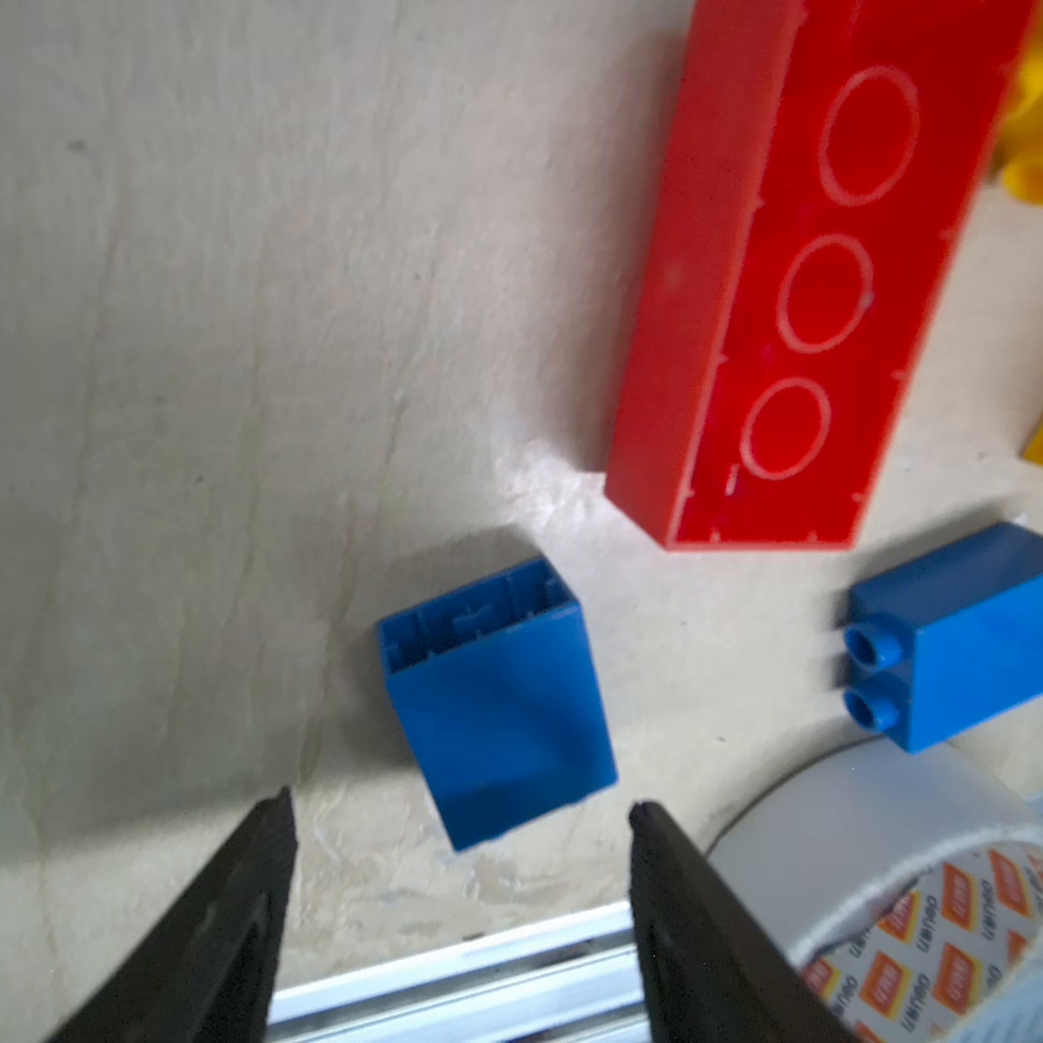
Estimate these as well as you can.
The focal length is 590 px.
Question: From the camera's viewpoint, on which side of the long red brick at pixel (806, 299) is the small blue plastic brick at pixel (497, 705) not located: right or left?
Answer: right

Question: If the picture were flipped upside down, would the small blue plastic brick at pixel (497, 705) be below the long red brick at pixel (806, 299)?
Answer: no

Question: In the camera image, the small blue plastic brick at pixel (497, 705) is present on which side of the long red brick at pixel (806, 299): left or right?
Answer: left

